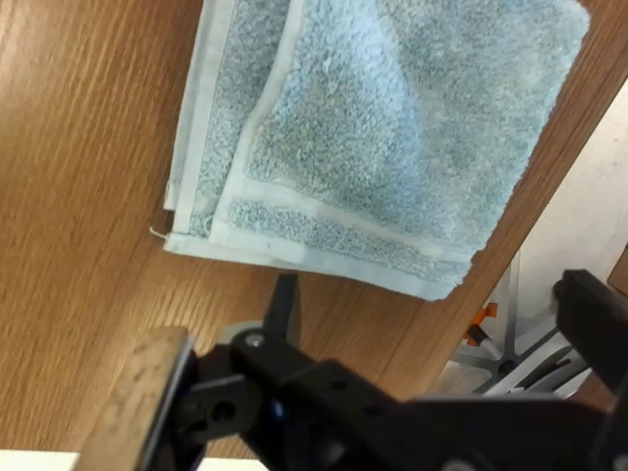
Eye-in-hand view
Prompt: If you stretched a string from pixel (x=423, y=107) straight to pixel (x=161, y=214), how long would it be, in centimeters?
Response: 14.3 centimetres

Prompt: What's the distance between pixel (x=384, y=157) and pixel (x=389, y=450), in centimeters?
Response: 18.3 centimetres

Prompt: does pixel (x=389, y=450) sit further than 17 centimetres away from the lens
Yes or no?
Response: no

